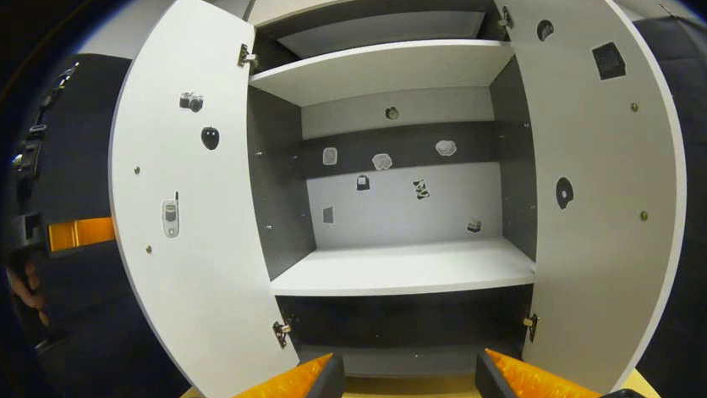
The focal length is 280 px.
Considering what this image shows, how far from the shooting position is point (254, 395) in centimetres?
8.4

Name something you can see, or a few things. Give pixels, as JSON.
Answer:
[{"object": "shoe cabinet", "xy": [403, 263]}]

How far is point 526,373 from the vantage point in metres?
0.080

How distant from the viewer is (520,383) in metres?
0.074

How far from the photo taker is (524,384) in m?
0.072
